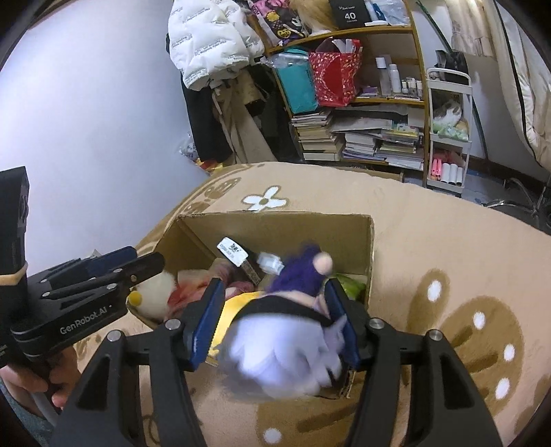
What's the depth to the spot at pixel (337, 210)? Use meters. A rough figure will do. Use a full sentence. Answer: The distance from the camera to the spot at pixel (337, 210) is 0.35 meters.
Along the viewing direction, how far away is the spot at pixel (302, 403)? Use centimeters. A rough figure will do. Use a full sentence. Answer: The spot at pixel (302, 403) lies at roughly 17 centimeters from the camera.
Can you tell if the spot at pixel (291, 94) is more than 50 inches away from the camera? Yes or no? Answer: no
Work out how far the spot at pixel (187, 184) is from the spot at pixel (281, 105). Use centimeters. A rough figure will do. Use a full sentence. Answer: The real-world distance between the spot at pixel (187, 184) and the spot at pixel (281, 105) is approximately 76 centimeters.
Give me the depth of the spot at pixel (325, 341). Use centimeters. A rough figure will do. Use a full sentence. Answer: Looking through the camera, the spot at pixel (325, 341) is about 8 centimeters away.
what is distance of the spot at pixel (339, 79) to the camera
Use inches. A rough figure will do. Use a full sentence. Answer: The z-distance from the camera to the spot at pixel (339, 79) is 26 inches.
